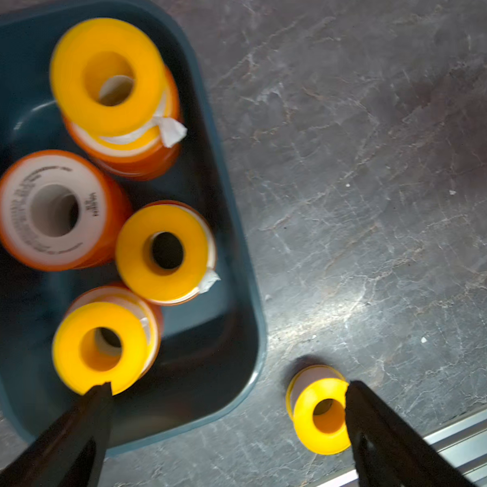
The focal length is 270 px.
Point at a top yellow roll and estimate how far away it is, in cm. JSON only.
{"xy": [104, 49], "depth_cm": 14.6}
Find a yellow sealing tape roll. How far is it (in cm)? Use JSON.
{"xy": [317, 386], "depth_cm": 21.8}
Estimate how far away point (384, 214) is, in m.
0.238
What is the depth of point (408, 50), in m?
0.233
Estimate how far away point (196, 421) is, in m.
0.170
